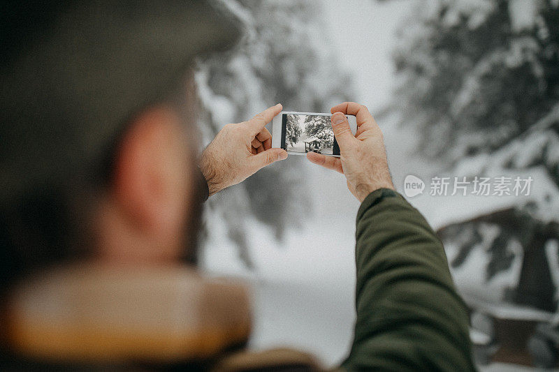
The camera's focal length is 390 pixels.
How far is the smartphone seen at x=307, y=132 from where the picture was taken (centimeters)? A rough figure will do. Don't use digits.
Sixty-three centimetres.
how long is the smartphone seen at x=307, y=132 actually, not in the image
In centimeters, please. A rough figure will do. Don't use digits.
Thirteen centimetres.
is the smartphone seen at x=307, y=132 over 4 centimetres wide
Yes.
